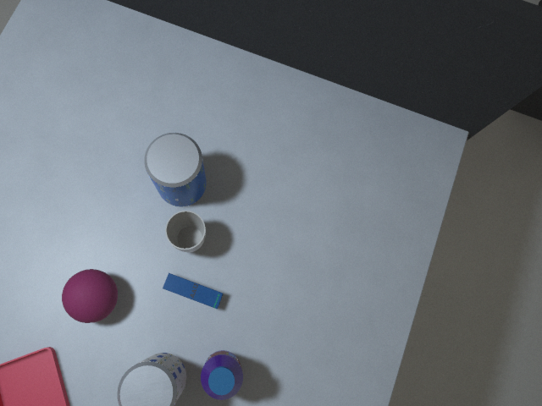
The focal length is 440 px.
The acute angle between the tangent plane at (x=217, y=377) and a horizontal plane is 0°.
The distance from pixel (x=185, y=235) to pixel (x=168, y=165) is 0.13m.
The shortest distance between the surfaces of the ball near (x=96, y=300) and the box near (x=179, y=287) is 0.06m.
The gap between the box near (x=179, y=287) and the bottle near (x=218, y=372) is 0.06m.
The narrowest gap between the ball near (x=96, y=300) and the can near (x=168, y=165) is 0.13m.
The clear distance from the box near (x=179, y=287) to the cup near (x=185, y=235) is 0.03m.
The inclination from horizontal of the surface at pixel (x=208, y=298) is 0°.
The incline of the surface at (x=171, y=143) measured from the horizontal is 0°.
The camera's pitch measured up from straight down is 15°.
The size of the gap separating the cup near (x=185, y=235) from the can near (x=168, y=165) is 0.02m.
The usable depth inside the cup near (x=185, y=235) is 0.07m.
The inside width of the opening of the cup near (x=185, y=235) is 0.05m.
